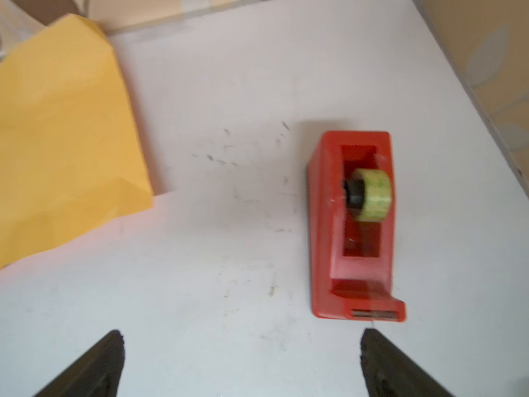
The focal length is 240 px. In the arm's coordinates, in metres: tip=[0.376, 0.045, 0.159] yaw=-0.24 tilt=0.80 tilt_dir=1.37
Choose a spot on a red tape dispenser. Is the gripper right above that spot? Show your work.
Red tape dispenser: at (354, 225)
Going straight down, the gripper lands at: (245, 316)
Gap right in the picture ~ 0.096 m
Gap up in the picture ~ 0.071 m
Picture right, in the arm's axes = (cos(yaw), sin(yaw)) = (cos(-0.24), sin(-0.24)) = (0.971, -0.238)
Picture up, in the arm's axes = (-sin(yaw), cos(yaw)) = (0.238, 0.971)
Move = gap right * picture right + gap up * picture up = 0.096 * (0.971, -0.238) + 0.071 * (0.238, 0.971) = (0.110, 0.046) m
New position = tip + move = (0.376, 0.045) + (0.110, 0.046) = (0.486, 0.091) m
Length of the move = sqrt(0.110**2 + 0.046**2) = 0.119 m
Lined up (within 0.02 m)? 0.119 >= 0.02, so no
